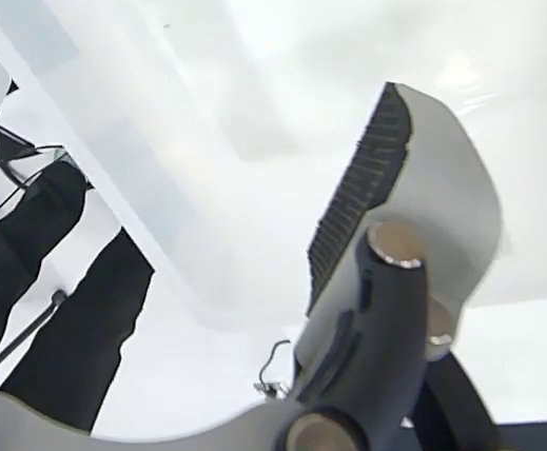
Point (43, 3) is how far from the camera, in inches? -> 8.9
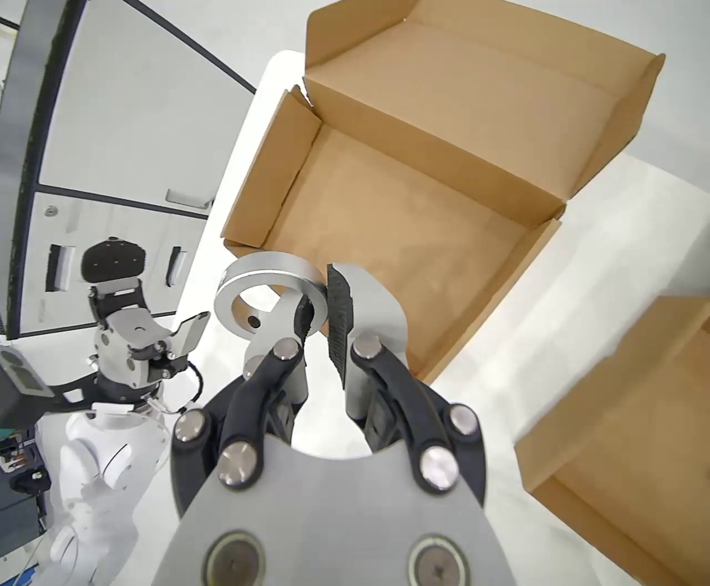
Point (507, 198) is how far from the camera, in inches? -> 9.7
